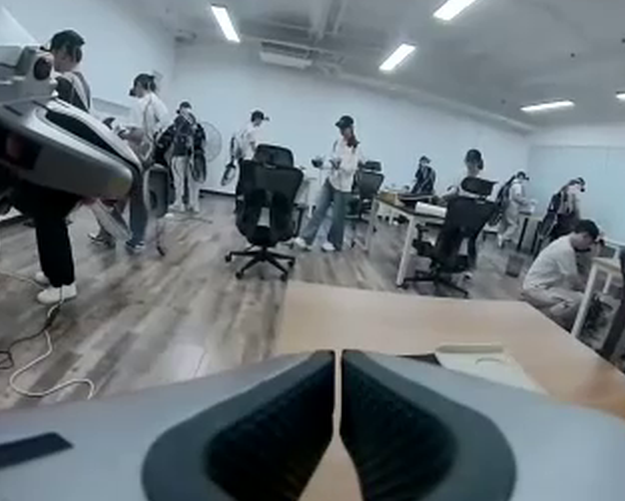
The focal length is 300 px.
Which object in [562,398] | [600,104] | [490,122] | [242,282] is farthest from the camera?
[490,122]

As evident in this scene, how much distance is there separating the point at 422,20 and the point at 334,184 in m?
3.088

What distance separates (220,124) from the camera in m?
5.276

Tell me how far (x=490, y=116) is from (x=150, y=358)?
6.694 m

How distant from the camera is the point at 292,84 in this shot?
5.111 metres

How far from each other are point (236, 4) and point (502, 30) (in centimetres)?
426.3

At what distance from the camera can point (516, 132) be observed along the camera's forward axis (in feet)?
17.282

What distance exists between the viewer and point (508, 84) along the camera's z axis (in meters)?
4.943

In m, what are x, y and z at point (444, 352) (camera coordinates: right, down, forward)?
(0.220, 0.179, 0.483)

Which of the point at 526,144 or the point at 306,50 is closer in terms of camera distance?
the point at 306,50

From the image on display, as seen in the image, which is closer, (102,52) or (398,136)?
(102,52)

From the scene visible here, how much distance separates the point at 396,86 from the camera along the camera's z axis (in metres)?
5.030

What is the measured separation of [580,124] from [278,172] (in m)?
6.058

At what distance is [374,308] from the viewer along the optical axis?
2.546 ft

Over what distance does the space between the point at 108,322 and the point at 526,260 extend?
565.5cm

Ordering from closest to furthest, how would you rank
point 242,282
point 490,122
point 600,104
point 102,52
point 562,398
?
point 562,398 → point 242,282 → point 102,52 → point 600,104 → point 490,122

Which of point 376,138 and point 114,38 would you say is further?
point 376,138

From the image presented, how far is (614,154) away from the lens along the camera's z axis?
11.814 feet

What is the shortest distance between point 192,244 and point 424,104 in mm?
4887

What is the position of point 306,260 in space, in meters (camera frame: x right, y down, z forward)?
(-0.066, 0.113, 3.318)

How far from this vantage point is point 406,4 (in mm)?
3309

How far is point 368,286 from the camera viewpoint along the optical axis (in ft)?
9.454

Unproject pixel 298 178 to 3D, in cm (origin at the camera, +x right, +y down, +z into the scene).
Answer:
(-11.7, -57.4, 236.8)
